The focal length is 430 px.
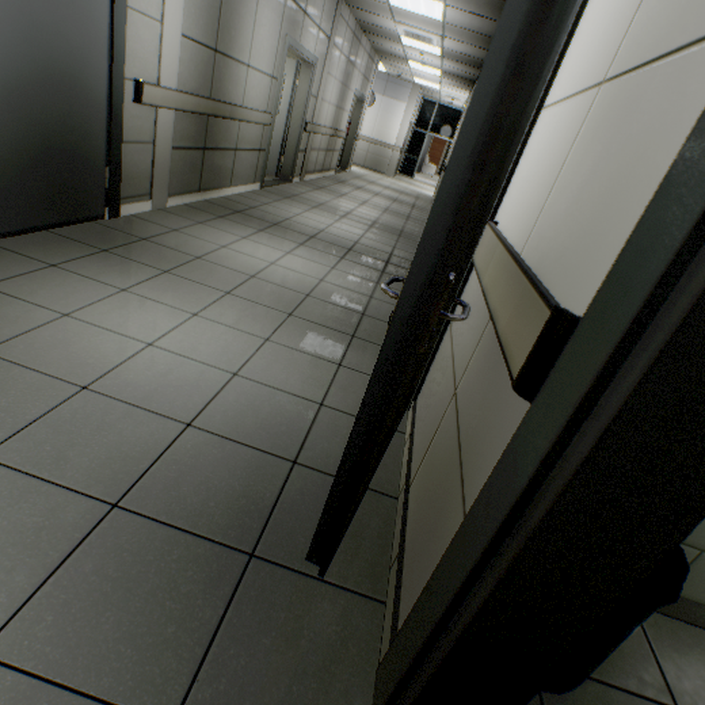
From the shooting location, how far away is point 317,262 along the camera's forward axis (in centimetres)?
465

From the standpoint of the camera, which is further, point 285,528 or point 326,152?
point 326,152

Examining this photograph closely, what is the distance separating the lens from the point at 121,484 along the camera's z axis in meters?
1.56

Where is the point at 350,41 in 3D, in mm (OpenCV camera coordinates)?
(-43, -6892, 9796)

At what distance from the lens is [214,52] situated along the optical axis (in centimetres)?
480

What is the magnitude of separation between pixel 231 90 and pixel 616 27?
5.28 m

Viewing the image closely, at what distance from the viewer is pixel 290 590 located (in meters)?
1.39

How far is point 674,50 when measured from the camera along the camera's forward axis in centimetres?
81

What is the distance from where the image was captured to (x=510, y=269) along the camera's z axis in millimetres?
1230

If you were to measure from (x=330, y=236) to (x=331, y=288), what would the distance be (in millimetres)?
2015

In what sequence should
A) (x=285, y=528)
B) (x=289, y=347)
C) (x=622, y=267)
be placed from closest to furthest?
(x=622, y=267) → (x=285, y=528) → (x=289, y=347)

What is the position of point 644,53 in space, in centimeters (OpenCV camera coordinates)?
(63, -64, 95)

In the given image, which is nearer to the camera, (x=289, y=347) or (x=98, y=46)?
(x=289, y=347)

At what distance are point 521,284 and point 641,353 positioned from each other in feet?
1.71

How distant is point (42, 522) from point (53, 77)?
308 centimetres

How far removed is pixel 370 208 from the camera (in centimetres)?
907

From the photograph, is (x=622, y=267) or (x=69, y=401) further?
(x=69, y=401)

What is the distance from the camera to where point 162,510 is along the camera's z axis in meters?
1.51

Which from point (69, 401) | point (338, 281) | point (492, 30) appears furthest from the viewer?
point (492, 30)

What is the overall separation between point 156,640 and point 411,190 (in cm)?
1583

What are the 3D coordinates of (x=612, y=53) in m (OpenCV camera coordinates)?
(0.69, -0.79, 1.17)

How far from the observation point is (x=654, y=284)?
57cm

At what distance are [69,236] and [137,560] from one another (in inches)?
117
